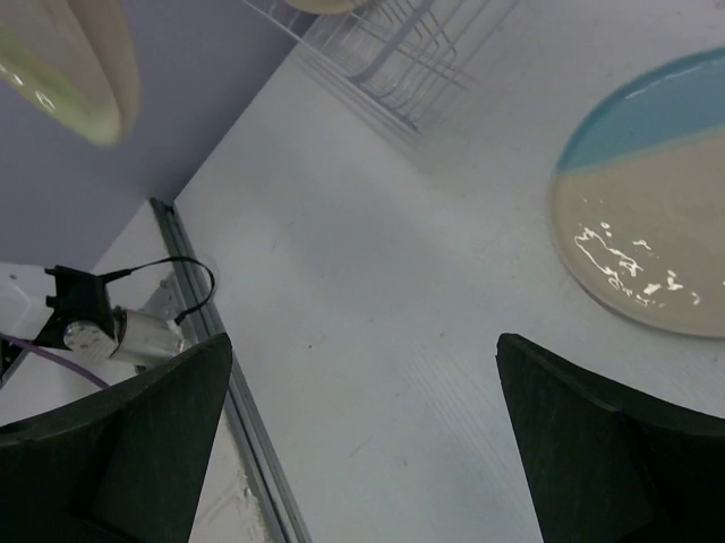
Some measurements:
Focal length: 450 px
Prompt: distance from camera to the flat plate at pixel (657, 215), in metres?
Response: 0.311 m

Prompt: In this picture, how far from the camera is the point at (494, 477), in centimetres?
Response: 31.8 cm

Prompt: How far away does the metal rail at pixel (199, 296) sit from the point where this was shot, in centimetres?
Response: 59.1 cm

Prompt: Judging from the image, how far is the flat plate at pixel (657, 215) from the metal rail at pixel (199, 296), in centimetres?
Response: 51.6 cm

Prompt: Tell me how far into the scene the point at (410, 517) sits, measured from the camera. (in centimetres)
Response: 34.3 cm

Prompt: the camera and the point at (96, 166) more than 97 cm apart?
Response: No

